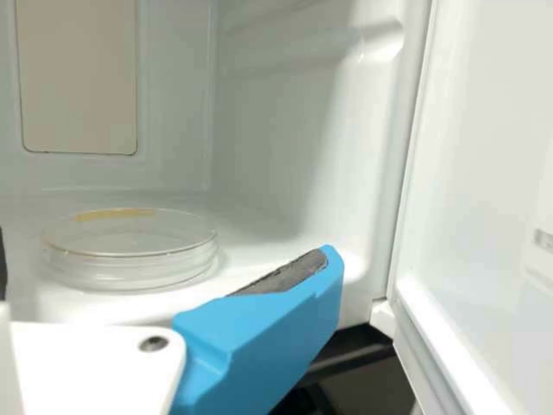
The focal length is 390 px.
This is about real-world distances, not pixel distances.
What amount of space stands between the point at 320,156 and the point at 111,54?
22.7 centimetres

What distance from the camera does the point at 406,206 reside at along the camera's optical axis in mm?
223

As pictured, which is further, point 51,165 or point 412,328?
point 51,165

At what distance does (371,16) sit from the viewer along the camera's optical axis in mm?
224

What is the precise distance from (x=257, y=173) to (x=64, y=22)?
0.692 ft

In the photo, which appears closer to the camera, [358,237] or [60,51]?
[358,237]

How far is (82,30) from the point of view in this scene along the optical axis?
1.130ft

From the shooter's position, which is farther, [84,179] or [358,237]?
[84,179]

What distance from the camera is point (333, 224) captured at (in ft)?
0.852

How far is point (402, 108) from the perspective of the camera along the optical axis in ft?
0.705

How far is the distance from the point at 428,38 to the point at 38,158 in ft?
1.098

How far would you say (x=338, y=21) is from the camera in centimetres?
24.8

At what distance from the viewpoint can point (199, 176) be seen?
0.419 meters

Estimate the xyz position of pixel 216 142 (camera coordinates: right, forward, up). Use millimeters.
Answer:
(-63, 408, 68)

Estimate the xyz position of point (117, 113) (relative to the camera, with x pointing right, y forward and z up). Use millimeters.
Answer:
(-151, 371, 88)

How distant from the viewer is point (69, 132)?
0.361m

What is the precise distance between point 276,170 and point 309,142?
0.050 m

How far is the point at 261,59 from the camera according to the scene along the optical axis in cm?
33.0

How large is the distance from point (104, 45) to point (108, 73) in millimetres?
24

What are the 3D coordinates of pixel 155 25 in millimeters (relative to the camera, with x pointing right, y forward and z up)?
(-113, 367, 170)
